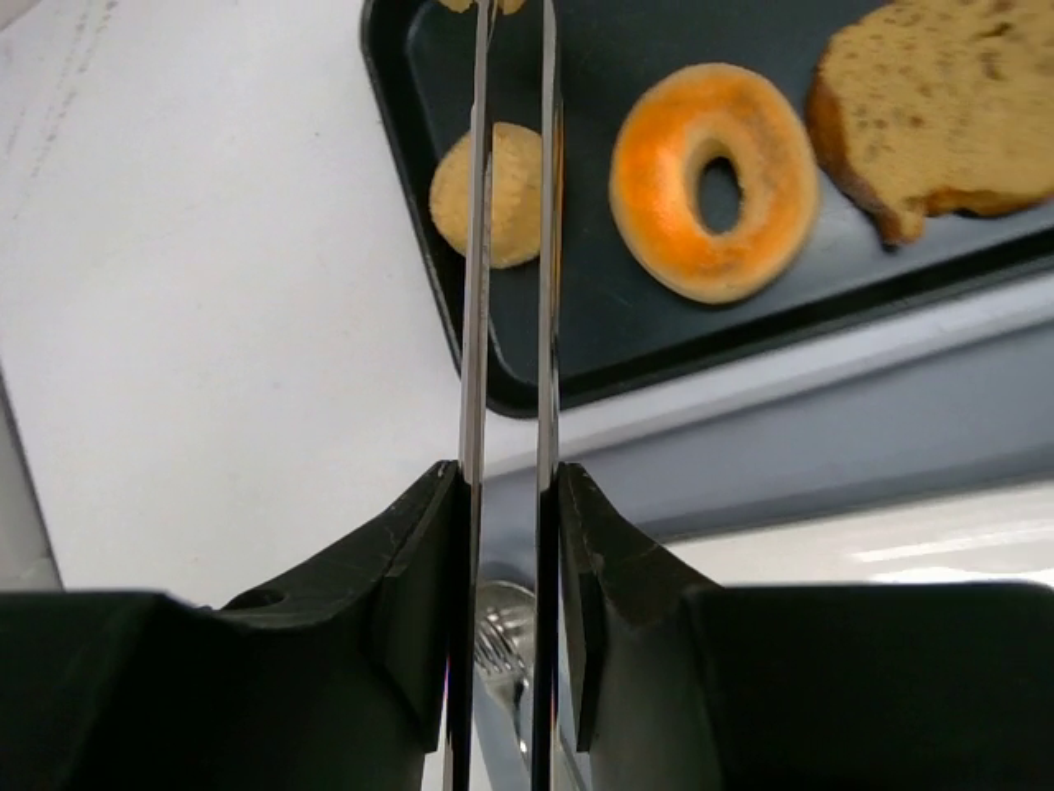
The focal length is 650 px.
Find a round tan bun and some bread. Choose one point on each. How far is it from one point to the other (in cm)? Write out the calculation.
Round tan bun: at (712, 111), depth ≈ 25.9 cm
Bread: at (931, 98), depth ≈ 24.5 cm
Offset across the image ≈ 8.1 cm
Depth offset = 25.9 - 24.5 = 1.4 cm
Distance = √(offset across the image² + depth offset²) = √(8.1² + 1.4²) = 8.2 cm
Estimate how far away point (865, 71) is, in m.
0.251
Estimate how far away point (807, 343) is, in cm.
28.7
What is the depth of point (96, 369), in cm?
45.1
